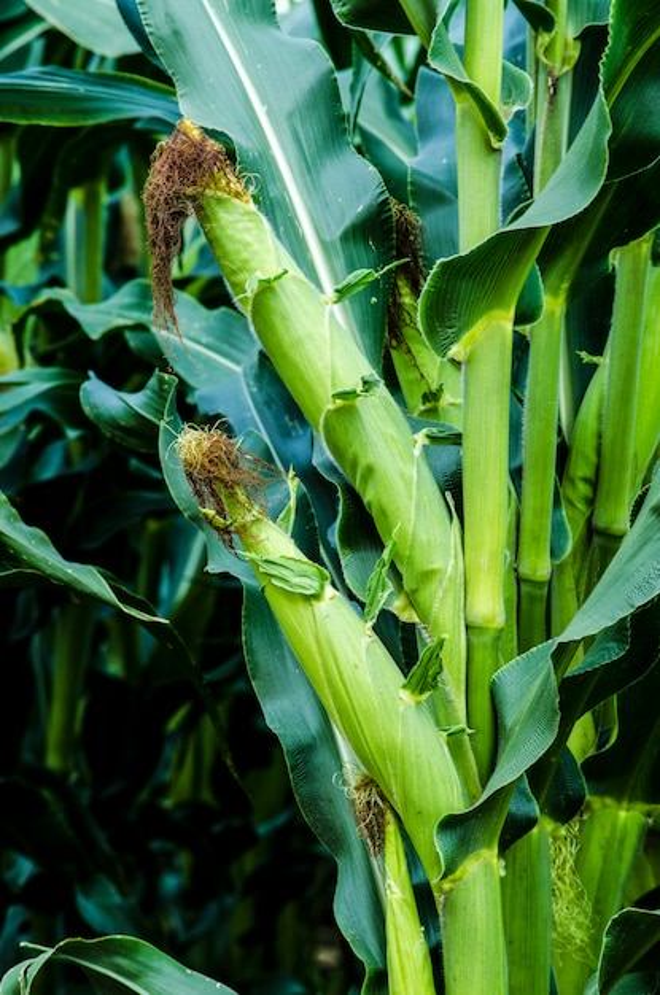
Prompt: At what distance from the camera does point (541, 476) appear in metres? Number only.
Response: 0.930

Prompt: What is the distance between the camera and the shaded leaf located at (128, 410) in metres? Number only.
Response: 1.145

Prompt: Any idea how far the green stalk located at (481, 517) is from the shaded leaf located at (128, 410) in metres? Number only.
Response: 0.336

Prompt: Say the depth of the green stalk located at (481, 517). Measure in metres. Number only.
Response: 0.888

Prompt: which is deeper the broad green leaf located at (512, 247) or point (296, 105)
Response: point (296, 105)

Prompt: What distance is there between the drooping leaf located at (317, 782) and point (78, 356) in metres? Number only.
Response: 0.676

Prompt: how far behind the drooping leaf located at (317, 782), depth-wise, is point (78, 356) in metres? Number only.
Response: 0.581

